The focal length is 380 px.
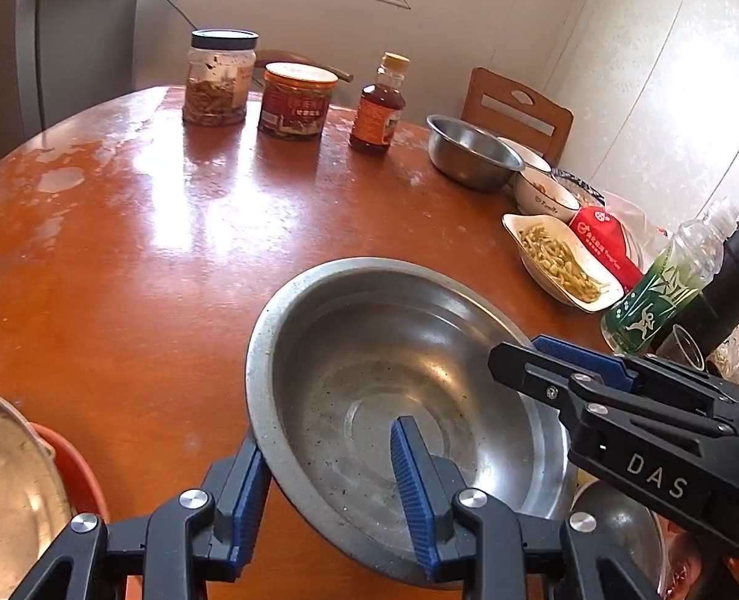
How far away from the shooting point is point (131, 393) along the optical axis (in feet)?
0.643

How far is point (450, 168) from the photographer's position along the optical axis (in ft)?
1.751

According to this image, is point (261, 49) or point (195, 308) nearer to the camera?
point (195, 308)

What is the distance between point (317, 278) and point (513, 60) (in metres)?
1.508

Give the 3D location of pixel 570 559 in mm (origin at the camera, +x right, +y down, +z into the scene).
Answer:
(45, 53, 57)

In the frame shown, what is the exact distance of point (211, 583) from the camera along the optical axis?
140 millimetres

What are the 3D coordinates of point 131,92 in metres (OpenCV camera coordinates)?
(-0.838, -0.790, 1.017)

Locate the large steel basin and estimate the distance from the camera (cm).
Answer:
[401, 392], 18.0 cm

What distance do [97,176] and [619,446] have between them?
1.594ft

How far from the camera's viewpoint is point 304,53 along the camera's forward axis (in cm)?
111.1

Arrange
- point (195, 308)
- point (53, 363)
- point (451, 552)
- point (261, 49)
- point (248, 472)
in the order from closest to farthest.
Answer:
point (451, 552) < point (248, 472) < point (53, 363) < point (195, 308) < point (261, 49)

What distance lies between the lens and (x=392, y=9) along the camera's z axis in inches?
40.13

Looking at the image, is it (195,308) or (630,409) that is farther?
(195,308)

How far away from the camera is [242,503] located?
7.6cm

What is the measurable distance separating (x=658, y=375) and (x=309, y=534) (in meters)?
0.202

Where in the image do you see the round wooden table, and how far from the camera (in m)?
(125, 245), 0.275 m

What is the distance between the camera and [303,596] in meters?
0.151

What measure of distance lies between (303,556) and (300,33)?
140.2 cm

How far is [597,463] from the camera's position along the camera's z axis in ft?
0.292
